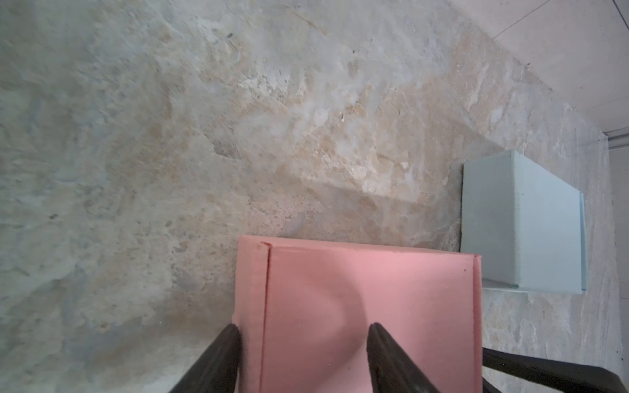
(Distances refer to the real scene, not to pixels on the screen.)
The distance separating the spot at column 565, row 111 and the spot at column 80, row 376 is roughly 617mm.
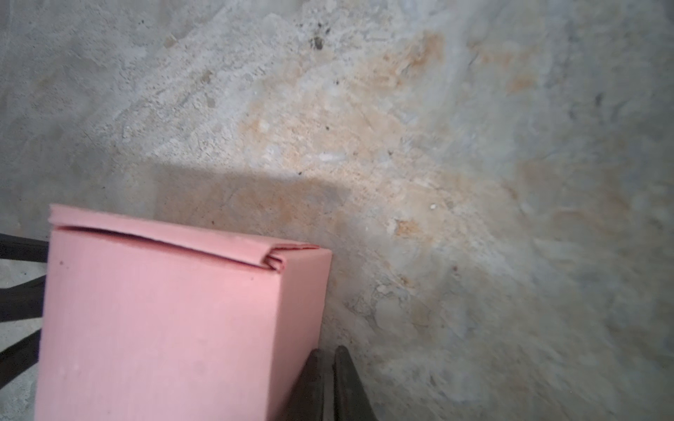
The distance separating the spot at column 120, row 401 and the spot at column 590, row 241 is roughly 166mm.
